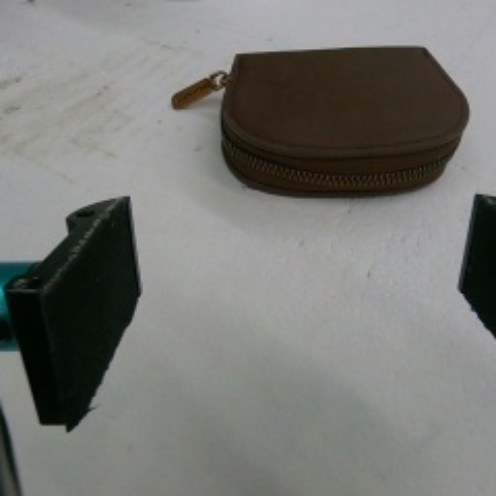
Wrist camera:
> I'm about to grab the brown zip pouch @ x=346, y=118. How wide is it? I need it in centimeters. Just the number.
10.3
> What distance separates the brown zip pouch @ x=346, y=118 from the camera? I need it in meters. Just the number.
0.186
